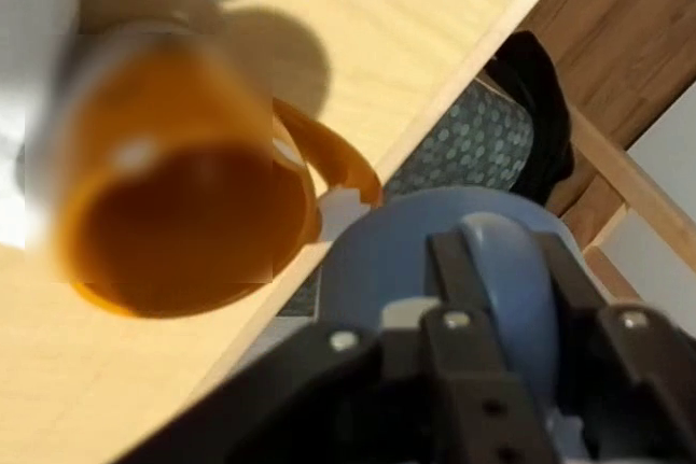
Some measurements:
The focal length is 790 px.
Find the depth of the orange mug near (x=183, y=185).
A: 0.48 metres B: 0.73 metres C: 0.31 metres
Answer: C
open gripper how much for the orange mug near (x=183, y=185)?
A: 0.20 metres B: 0.09 metres
Answer: B
